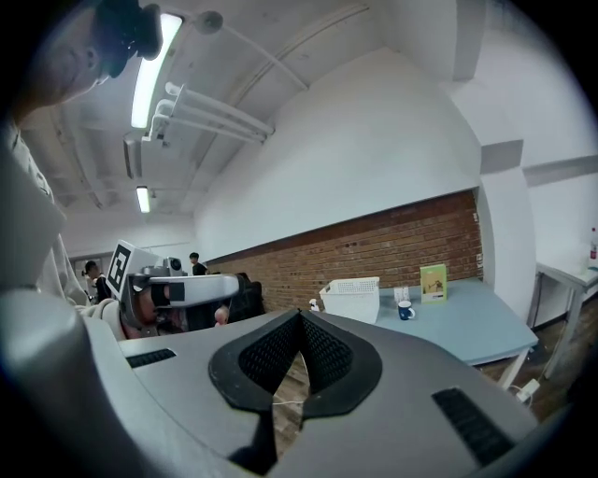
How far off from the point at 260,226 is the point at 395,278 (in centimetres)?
165.8

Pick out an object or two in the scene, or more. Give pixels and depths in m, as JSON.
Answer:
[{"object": "basket", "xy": [353, 299], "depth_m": 0.759}]

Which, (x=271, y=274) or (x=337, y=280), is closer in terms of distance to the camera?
(x=337, y=280)

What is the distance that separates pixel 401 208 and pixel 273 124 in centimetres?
184.1

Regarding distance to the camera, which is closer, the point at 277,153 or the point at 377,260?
the point at 377,260

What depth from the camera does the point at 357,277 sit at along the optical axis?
1.284 metres

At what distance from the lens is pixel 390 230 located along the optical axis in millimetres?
1075

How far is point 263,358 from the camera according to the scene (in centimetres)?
6.7

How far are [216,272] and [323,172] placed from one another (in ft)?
11.788

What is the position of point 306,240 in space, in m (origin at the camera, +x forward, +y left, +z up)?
(1.599, -0.092, -0.006)

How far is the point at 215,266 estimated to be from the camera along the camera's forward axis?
11.217ft

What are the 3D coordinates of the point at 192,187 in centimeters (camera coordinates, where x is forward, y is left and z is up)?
(269.5, 246.7, 122.0)

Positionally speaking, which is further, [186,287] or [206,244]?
[206,244]

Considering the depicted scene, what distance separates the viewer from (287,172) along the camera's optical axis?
149.7cm

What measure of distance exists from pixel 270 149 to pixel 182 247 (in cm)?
390.5

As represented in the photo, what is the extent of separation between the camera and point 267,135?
5.386 ft

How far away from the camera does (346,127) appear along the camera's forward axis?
3.440ft

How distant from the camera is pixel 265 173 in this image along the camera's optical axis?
1710mm
